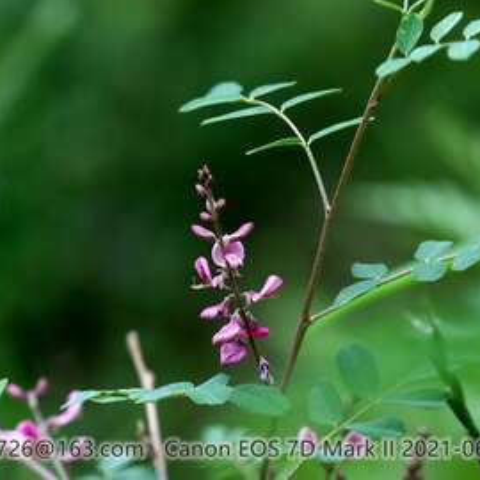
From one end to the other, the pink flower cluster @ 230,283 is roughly 5cm.
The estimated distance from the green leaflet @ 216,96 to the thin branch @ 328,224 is 5cm.
